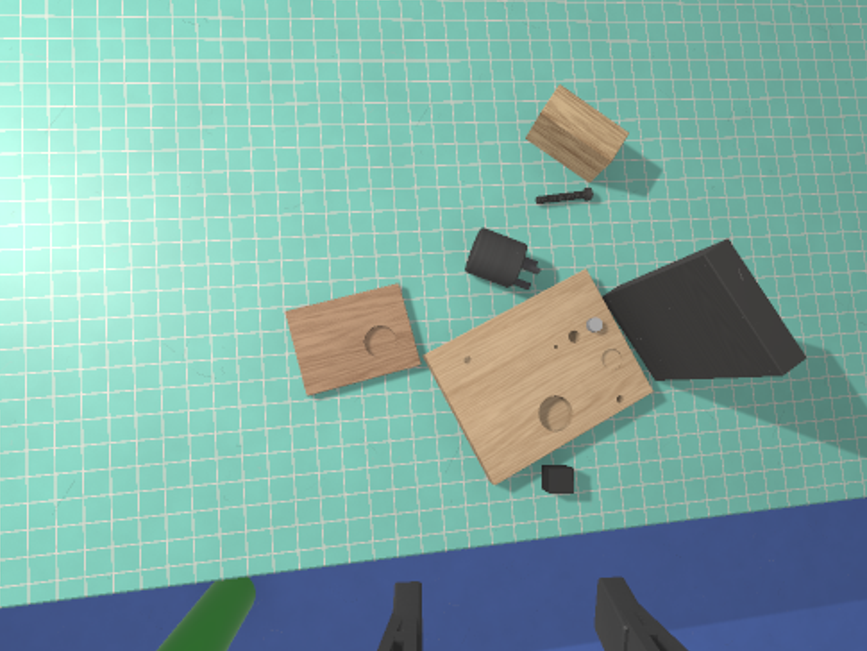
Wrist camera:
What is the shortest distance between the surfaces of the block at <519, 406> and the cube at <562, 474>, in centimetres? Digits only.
1.1
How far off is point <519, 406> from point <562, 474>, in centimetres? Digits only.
7.0
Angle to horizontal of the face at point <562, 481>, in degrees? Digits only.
0
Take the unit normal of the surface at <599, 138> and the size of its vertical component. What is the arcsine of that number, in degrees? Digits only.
89
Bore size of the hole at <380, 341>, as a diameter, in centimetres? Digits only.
2.9
